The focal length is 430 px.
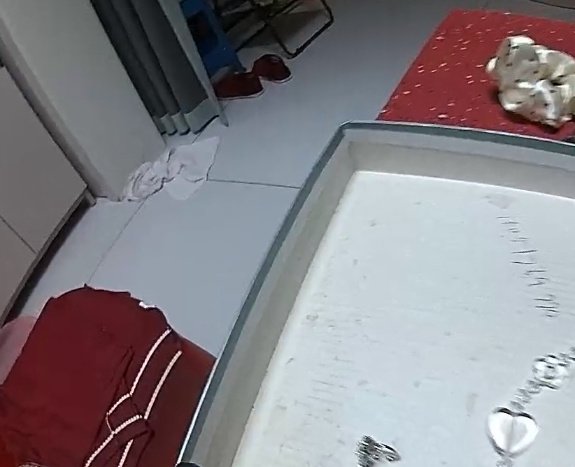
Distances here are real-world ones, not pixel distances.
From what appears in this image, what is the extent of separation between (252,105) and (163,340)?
117.1cm

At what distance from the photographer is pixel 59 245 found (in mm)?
1400

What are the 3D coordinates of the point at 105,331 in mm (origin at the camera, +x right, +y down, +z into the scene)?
(-275, 126, 592)

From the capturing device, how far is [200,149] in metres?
1.45

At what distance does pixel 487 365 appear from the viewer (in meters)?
0.16

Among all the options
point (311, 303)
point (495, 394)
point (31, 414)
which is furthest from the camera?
point (31, 414)

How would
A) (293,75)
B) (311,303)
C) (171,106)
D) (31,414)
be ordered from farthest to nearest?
(293,75)
(171,106)
(31,414)
(311,303)

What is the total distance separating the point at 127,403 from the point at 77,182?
109.6 cm

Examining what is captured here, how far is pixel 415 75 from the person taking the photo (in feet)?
1.07

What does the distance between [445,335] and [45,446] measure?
60.3cm

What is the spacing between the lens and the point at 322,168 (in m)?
0.23

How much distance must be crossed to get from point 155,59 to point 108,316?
1.01m

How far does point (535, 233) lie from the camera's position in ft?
0.63

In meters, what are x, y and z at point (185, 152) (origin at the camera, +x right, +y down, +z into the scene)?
(-0.361, -0.293, 1.465)

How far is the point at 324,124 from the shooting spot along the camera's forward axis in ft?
4.38

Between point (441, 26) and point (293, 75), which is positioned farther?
point (293, 75)

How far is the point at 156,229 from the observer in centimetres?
124.3

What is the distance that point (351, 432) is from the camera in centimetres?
15.7

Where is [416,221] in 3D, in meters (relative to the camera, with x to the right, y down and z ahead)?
(0.066, -0.008, 0.219)

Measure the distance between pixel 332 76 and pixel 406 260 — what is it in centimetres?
147.3

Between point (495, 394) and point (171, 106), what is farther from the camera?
point (171, 106)

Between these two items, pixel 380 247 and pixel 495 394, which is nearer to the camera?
pixel 495 394

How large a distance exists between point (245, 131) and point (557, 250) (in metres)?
1.33
